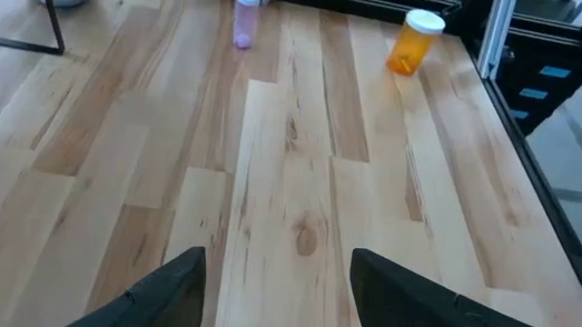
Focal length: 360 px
Q: with the orange bottle @ <413, 41> stationary, does the gripper need to move left to line up with it?
A: Yes
B: No
A: B
Q: Is the pink bottle @ <247, 22> within a 30 cm straight-line reach from the fingertips of the gripper?
A: No
B: Yes
A: A
